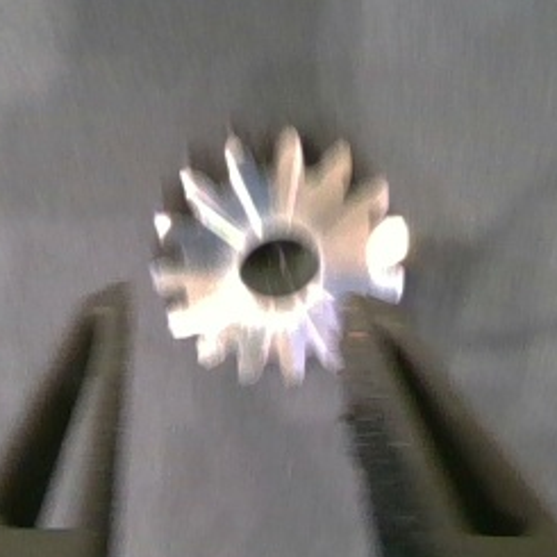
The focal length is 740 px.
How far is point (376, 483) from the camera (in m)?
0.10
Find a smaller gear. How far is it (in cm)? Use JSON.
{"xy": [285, 244], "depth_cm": 16.9}
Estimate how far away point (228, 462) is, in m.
0.21
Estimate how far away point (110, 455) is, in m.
0.10
